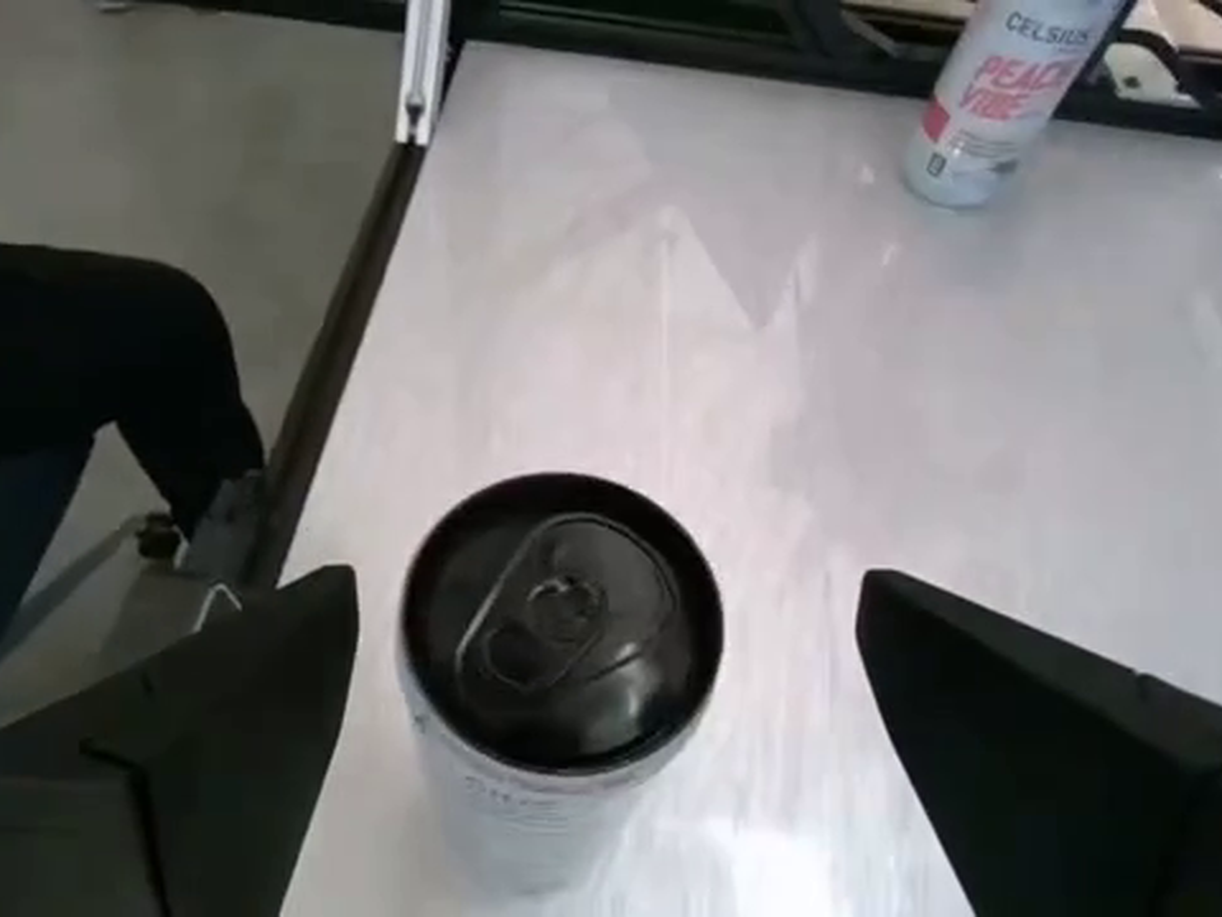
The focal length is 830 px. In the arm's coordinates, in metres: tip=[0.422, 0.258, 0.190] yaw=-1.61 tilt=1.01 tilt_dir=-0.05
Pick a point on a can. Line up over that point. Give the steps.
Can: pixel (1027, 42)
Spot straight below the gripper: (593, 705)
Offset right in the image ≈ 0.224 m
Offset up in the image ≈ 0.343 m
Image right, in the arm's axes = (cos(yaw), sin(yaw)) = (cos(-1.61), sin(-1.61)) = (-0.039, -0.999)
Image up, in the arm's axes = (-sin(yaw), cos(yaw)) = (0.999, -0.039)
Move = offset right * image right + offset up * image up = 0.224 * (-0.039, -0.999) + 0.343 * (0.999, -0.039) = (0.334, -0.237) m
Goal = tip + move = (0.422, 0.258) + (0.334, -0.237) = (0.756, 0.021) m
Distance to move = sqrt(0.334^2 + (-0.237)^2) = 0.410 m
Lined up before the move (within 0.02 m)? 0.410 >= 0.02, so no
